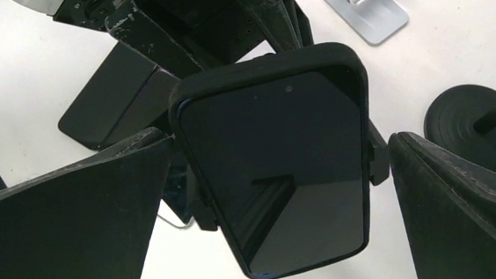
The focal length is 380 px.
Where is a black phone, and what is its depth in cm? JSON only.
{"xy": [268, 114], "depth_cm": 14.2}
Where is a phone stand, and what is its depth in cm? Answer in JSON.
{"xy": [367, 11], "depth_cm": 49.7}
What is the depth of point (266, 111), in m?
0.141
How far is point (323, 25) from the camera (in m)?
0.501
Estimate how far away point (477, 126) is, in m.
0.412
